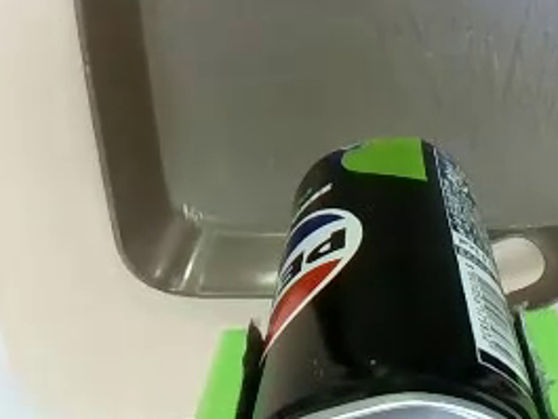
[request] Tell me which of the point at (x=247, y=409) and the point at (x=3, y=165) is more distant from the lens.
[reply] point at (x=3, y=165)
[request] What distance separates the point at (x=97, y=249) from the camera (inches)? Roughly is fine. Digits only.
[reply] 15
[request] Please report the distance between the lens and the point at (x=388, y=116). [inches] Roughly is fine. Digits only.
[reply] 12
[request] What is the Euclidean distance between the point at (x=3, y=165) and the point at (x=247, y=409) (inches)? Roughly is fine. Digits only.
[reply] 10
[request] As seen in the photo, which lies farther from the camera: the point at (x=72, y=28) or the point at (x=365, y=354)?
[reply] point at (x=72, y=28)
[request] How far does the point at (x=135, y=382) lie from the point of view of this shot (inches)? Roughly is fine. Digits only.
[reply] 16
